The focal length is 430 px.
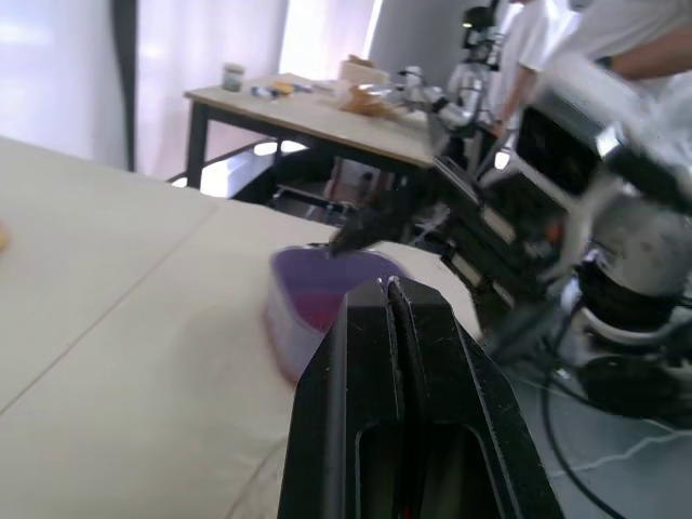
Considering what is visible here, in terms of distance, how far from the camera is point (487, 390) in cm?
6.2

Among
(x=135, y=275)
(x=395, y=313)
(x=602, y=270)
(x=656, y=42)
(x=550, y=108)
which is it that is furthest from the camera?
(x=656, y=42)

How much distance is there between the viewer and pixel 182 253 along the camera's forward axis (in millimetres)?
506

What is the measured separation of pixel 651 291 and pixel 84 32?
111.7 centimetres

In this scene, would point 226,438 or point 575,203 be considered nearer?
point 575,203

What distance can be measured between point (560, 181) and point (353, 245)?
10.5cm

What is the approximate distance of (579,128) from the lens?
0.161 meters

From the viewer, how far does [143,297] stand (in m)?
0.420

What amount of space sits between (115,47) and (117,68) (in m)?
0.049

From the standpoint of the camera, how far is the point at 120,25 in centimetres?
100.2

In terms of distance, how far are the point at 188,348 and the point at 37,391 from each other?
0.365ft

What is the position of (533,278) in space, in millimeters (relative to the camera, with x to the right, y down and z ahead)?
(81, 8, 185)

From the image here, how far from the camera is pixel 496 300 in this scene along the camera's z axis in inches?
7.79

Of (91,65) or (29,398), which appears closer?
(29,398)

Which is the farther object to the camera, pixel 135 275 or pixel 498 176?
pixel 135 275

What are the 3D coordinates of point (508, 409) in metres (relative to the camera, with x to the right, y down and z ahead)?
(0.023, 0.021, 0.060)

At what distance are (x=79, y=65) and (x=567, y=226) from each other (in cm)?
107.9

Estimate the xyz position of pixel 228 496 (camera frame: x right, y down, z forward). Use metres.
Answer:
(-0.075, 0.149, 0.265)

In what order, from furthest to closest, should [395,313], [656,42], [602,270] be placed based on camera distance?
[656,42] > [602,270] > [395,313]

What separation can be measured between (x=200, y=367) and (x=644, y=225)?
13.31 inches

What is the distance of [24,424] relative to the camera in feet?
0.921

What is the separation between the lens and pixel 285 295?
1.143ft

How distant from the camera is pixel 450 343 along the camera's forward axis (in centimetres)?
6.7
